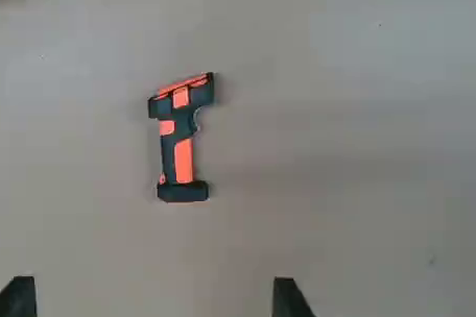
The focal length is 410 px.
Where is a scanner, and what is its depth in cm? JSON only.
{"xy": [179, 137], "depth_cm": 59.6}
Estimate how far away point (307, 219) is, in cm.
65.7
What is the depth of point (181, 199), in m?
0.617
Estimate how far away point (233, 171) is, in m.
0.645
